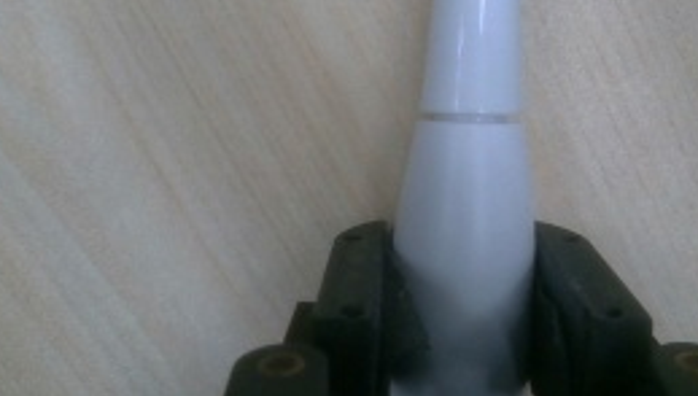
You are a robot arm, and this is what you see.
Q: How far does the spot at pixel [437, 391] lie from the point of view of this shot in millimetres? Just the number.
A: 91
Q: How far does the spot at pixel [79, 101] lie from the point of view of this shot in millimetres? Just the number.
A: 126
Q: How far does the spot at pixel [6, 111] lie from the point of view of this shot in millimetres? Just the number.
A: 127
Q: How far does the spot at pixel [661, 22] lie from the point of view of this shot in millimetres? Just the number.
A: 117
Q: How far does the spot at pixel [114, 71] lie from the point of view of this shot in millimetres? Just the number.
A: 125
